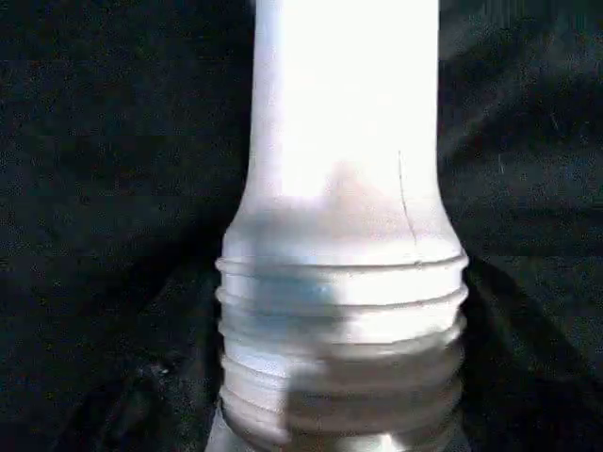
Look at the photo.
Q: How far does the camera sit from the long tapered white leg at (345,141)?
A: 7.1 centimetres
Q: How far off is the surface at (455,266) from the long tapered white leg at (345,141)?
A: 3.3 centimetres
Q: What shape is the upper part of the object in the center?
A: It looks like a smooth, rounded column that flares out toward the bottom.
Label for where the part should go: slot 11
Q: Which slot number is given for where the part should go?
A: Slot 11
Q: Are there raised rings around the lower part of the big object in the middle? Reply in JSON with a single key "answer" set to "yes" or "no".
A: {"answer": "yes"}
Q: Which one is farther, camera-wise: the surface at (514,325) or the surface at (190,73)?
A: the surface at (190,73)
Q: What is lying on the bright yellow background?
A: The background is not yellow but black, and a white ridged object is in front of it.
